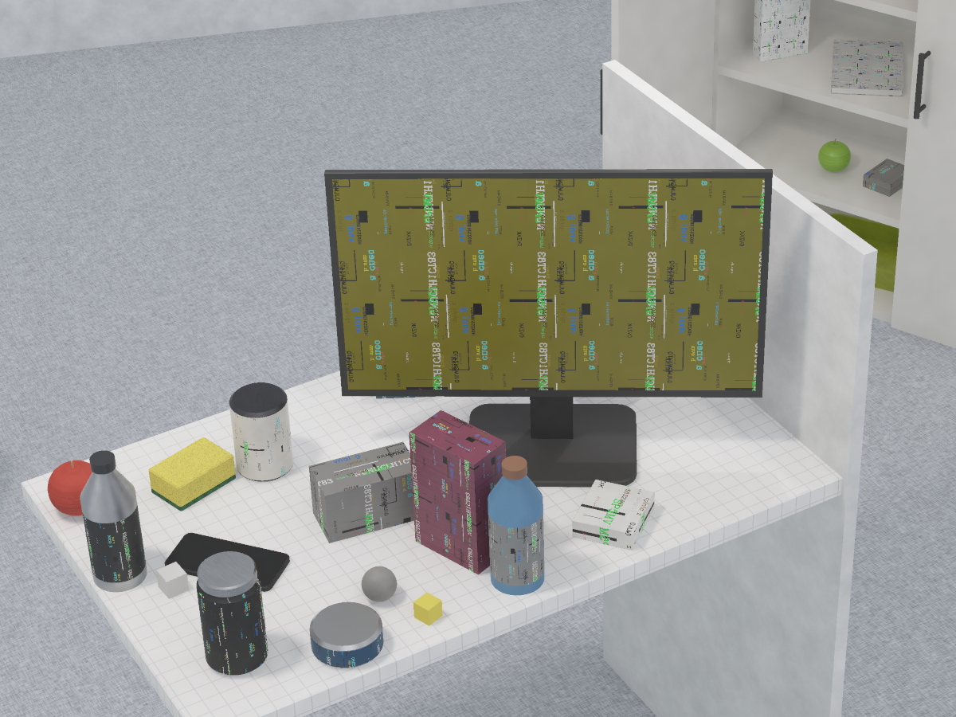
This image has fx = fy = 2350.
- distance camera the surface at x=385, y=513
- approx. 2.93 meters
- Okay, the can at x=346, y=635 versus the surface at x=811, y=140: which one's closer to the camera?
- the can at x=346, y=635
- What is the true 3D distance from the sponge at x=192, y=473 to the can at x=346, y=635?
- approx. 0.37 meters
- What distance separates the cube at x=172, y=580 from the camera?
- approx. 2.84 meters
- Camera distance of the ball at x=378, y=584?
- approx. 2.80 meters
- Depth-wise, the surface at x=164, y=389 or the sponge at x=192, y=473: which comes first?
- the sponge at x=192, y=473
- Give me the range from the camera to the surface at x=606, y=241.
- approx. 2.88 meters
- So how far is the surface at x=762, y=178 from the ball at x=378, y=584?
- approx. 0.67 meters
